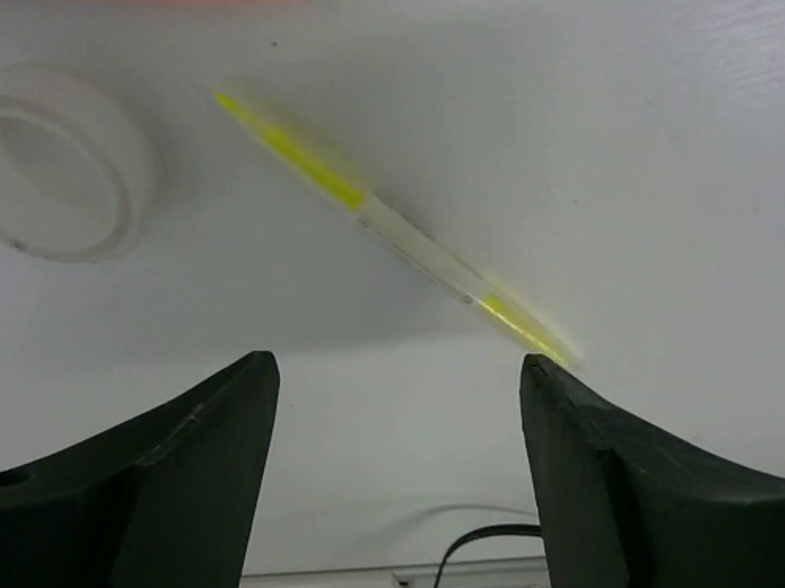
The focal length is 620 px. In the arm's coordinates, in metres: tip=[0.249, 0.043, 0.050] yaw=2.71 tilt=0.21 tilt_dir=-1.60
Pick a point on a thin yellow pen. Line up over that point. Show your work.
Thin yellow pen: at (384, 230)
Going straight down, the gripper lands at: (413, 251)
Offset right in the image ~ -0.008 m
Offset up in the image ~ 0.007 m
Image right, in the arm's axes = (cos(yaw), sin(yaw)) = (cos(2.71), sin(2.71)) = (-0.908, 0.418)
Image up, in the arm's axes = (-sin(yaw), cos(yaw)) = (-0.418, -0.908)
Move = offset right * image right + offset up * image up = -0.008 * (-0.908, 0.418) + 0.007 * (-0.418, -0.908) = (0.004, -0.010) m
New position = tip + move = (0.249, 0.043) + (0.004, -0.010) = (0.253, 0.033) m
Length of the move = sqrt(0.004**2 + (-0.010)**2) = 0.011 m
Lined up already (within 0.02 m)? 0.011 < 0.02, so yes
